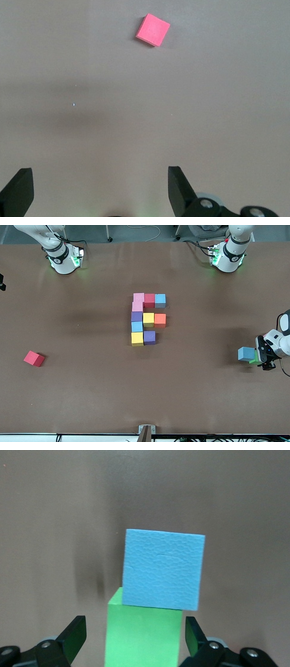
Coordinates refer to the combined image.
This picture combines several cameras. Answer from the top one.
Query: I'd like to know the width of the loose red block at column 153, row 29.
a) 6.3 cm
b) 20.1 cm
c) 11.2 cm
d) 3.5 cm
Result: a
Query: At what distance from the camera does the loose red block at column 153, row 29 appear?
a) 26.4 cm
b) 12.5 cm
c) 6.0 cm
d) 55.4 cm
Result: d
